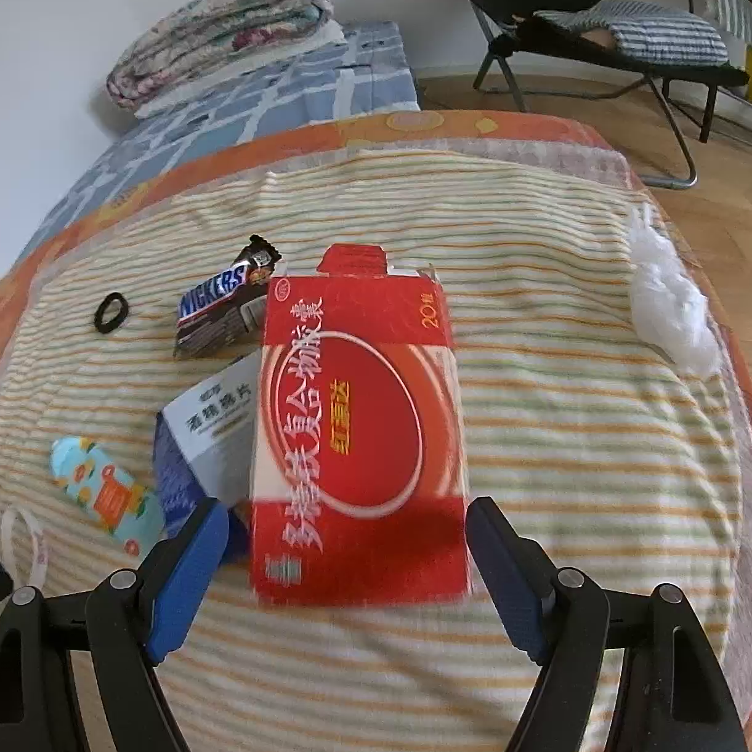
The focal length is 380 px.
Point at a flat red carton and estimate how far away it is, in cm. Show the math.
Location: (358, 424)
Edge pixels: (257, 427), (461, 423)
Span in pixels = √((461 − 257)² + (427 − 423)²) = 204 px
True span ≈ 7.3 cm
Distance = focal length × true span / span in pixels = 380 × 7.3 / 204 = 13.6 cm
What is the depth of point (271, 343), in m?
0.14
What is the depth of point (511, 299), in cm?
16.8
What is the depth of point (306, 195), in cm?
24.1
